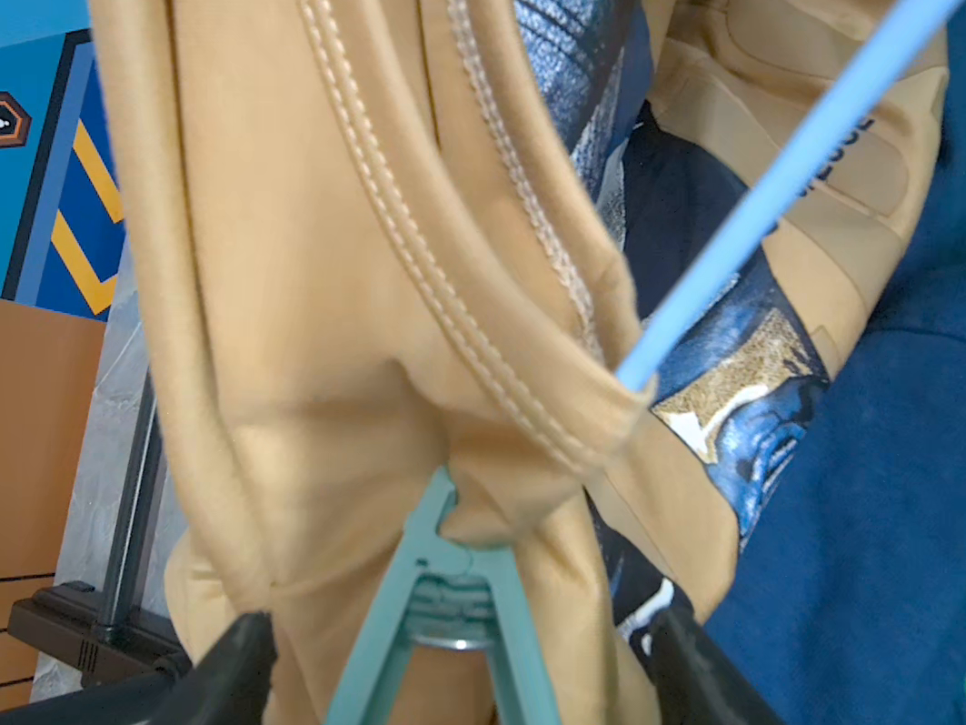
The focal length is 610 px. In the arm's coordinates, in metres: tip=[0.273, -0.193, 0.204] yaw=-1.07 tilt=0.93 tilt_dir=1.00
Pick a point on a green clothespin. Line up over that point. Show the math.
Green clothespin: pixel (435, 595)
Going straight down, the gripper lands at: (470, 635)
Gap right in the picture ≈ 0.000 m
Gap up in the picture ≈ 0.006 m
Picture right, in the arm's axes = (cos(yaw), sin(yaw)) = (cos(-1.07), sin(-1.07)) = (0.480, -0.877)
Picture up, in the arm's axes = (-sin(yaw), cos(yaw)) = (0.877, 0.480)
Move = gap right * picture right + gap up * picture up = 0.000 * (0.480, -0.877) + 0.006 * (0.877, 0.480) = (0.005, 0.003) m
Target = tip + move = (0.273, -0.193) + (0.005, 0.003) = (0.278, -0.190) m
Distance to move = sqrt(0.005^2 + 0.003^2) = 0.006 m
Lined up before the move (within 0.02 m)? 0.006 < 0.02, so yes
